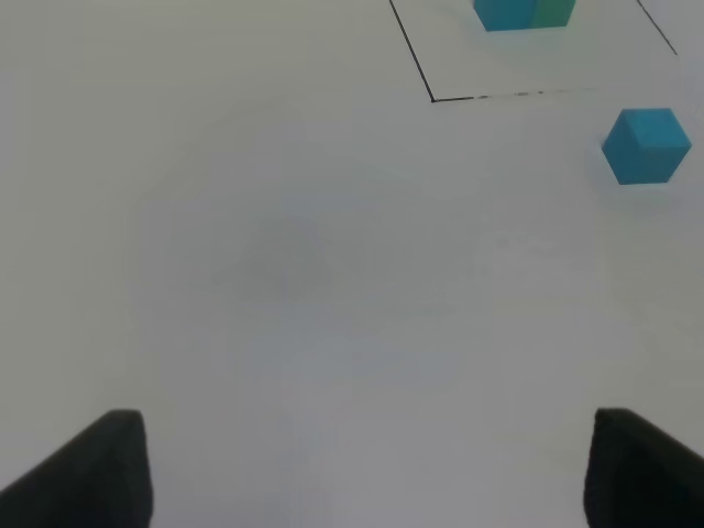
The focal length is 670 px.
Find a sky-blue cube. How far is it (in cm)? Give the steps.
Location: (646, 147)
Opposite edges: (647, 109), (647, 183)
Size in pixels = 183 - 109 = 74 px
Physical size: about 5.4 cm
Distance from the camera = focal length * physical size / size in pixels = 670 * 5.4 / 74 = 48.9 cm
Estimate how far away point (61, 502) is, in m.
0.089
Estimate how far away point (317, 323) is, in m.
0.403
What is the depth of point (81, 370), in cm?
36.9
